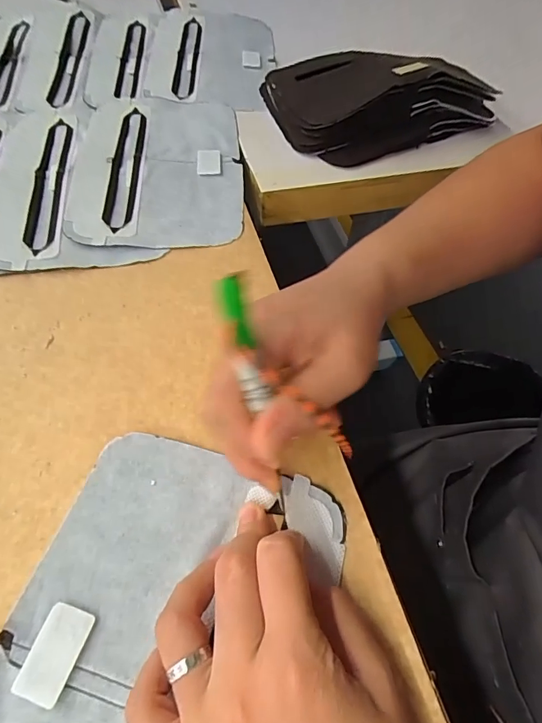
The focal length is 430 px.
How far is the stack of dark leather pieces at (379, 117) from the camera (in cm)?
39.8
